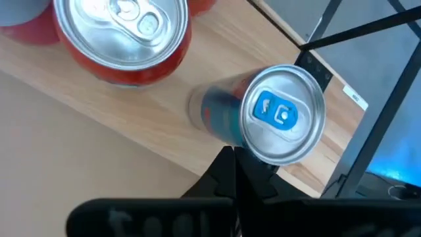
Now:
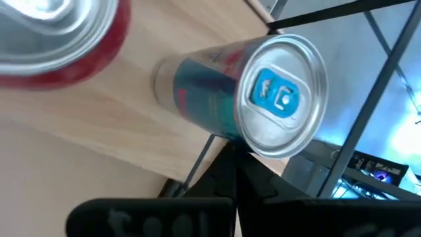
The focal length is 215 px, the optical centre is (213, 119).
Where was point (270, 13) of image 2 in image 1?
[302, 38]
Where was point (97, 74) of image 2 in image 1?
[157, 88]
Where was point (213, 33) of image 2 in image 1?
[250, 56]
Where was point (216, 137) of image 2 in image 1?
hidden
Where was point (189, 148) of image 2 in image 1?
hidden
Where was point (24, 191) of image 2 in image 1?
[95, 181]
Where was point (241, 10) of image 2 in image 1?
[275, 37]
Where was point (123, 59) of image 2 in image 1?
[177, 77]
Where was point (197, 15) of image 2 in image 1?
[237, 42]
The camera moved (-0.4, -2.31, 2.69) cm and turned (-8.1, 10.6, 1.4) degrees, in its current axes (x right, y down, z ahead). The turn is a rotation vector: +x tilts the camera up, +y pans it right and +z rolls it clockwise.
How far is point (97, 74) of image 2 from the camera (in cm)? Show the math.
In image 1: (157, 88)
Lens distortion: small
With the camera's turn undone = (157, 88) rotated by (8.1, -10.6, -1.4) degrees = (108, 55)
Shift in y = 55 − 74 = -19 px
Pixels from centre = 55 − 119 = -64 px
Depth = (focal length × move down − pixels from centre × move ahead) ÷ shift = (215 × (-2.31) − (-64) × 2.69) ÷ (-19) = (-496.65 − (-172.16)) ÷ (-19) = -324.49 ÷ (-19) = 17.1 cm
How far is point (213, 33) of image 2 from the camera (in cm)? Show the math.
In image 1: (250, 56)
Lens distortion: small
With the camera's turn undone = (250, 56) rotated by (8.1, -10.6, -1.4) degrees = (209, 22)
Shift in y = 22 − 33 = -11 px
Pixels from centre = 22 − 119 = -97 px
Depth = (focal length × move down − pixels from centre × move ahead) ÷ shift = (215 × (-2.31) − (-97) × 2.69) ÷ (-11) = (-496.65 − (-260.93)) ÷ (-11) = -235.72 ÷ (-11) = 21.4 cm
